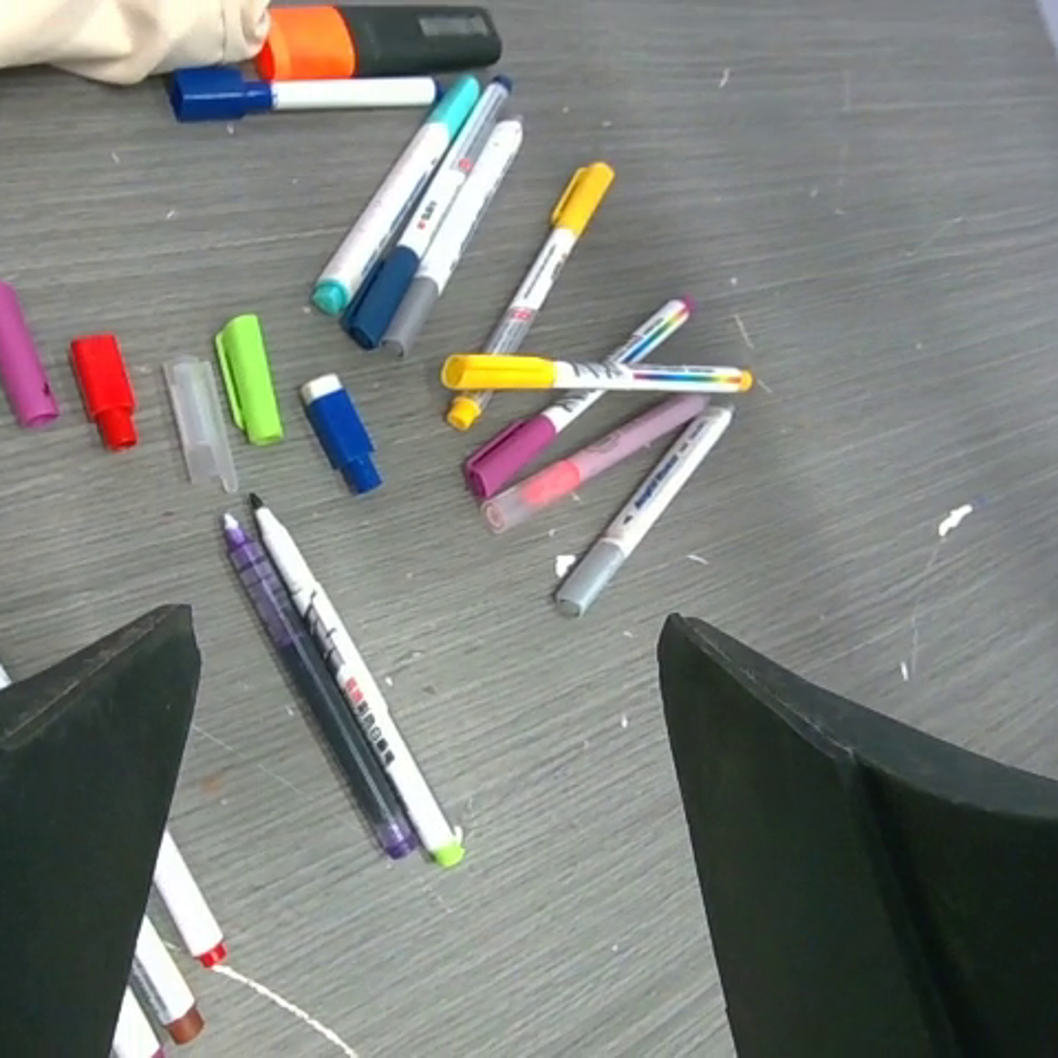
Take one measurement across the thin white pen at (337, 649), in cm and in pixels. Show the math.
Actual span ≈ 13.4 cm
Edge pixels: (252, 494), (454, 863)
Apparent span = √((454 − 252)² + (863 − 494)²) = 421 px
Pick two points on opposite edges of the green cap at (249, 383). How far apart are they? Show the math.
Actual span ≈ 4.2 cm
Edge pixels: (234, 317), (263, 444)
Apparent span = √((263 − 234)² + (444 − 317)²) = 130 px
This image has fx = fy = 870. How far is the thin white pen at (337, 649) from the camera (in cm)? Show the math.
Depth = focal length × actual span / apparent span = 870 × 13.4 / 421 = 27.7 cm
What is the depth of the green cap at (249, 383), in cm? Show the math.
Depth = focal length × actual span / apparent span = 870 × 4.2 / 130 = 28.1 cm
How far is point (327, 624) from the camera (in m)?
0.272
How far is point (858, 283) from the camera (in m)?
0.434
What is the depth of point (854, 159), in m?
0.455
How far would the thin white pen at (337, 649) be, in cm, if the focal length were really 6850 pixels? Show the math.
Depth = focal length × actual span / apparent span = 6850 × 13.4 / 421 = 218.0 cm
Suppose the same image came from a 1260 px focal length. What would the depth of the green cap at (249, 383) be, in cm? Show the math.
Depth = focal length × actual span / apparent span = 1260 × 4.2 / 130 = 40.7 cm
